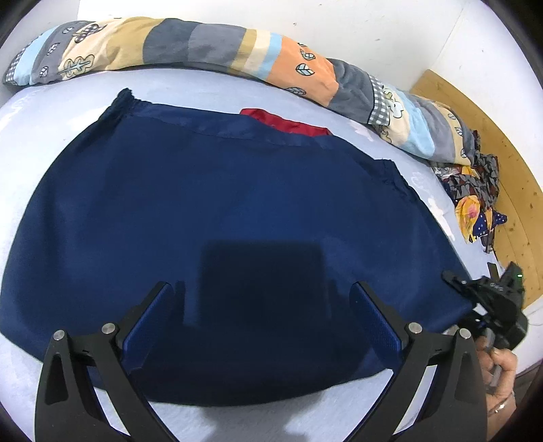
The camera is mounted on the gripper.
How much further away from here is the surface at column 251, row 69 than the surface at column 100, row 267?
28.1 centimetres
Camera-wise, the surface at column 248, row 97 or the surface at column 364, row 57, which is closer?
the surface at column 248, row 97
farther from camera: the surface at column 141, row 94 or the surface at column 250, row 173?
the surface at column 141, row 94
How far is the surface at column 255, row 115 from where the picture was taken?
28.3 centimetres
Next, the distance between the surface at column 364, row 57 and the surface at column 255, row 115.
102.3 centimetres
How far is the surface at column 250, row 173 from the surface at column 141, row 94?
29.2 centimetres
